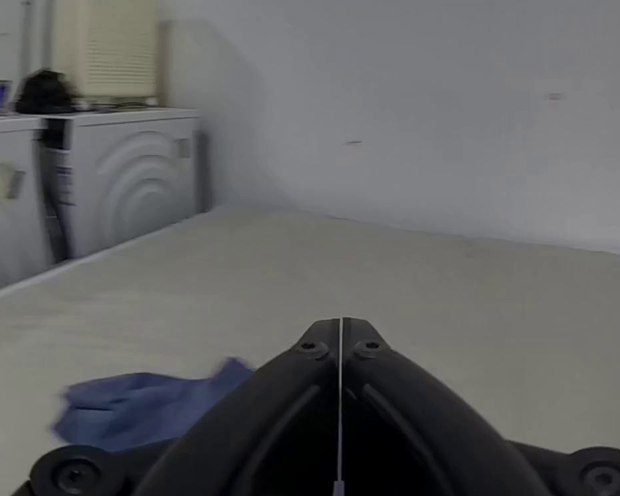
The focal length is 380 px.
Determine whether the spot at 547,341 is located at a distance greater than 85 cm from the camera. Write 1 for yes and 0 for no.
0
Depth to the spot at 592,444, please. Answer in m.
0.363 m
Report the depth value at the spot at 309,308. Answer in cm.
71.4 cm
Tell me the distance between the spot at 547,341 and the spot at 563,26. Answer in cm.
91.2 cm
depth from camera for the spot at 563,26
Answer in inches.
32.0 in
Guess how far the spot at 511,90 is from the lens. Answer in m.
0.956 m
